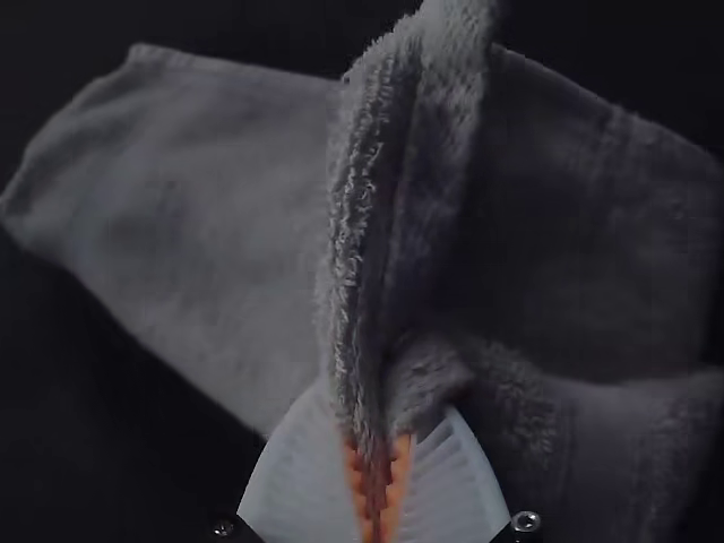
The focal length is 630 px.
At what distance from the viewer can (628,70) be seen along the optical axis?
0.19 meters

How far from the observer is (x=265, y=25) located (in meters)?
0.27

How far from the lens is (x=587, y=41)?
0.20 m

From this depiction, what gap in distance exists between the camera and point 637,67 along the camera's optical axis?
185 mm

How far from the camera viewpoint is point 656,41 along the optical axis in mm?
184

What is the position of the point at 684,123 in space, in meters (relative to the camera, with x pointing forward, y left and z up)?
(0.175, -0.104, 0.053)

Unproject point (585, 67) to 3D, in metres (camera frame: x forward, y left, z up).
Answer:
(0.194, -0.075, 0.076)

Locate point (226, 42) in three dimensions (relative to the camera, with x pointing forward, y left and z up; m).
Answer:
(0.278, 0.070, 0.119)

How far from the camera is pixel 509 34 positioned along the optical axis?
210mm

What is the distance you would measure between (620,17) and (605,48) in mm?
16

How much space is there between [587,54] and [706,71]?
4.6 cm

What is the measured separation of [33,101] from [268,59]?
0.22m

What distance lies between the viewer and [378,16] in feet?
0.78

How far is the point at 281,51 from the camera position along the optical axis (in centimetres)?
25.9

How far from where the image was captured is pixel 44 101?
35.2 cm
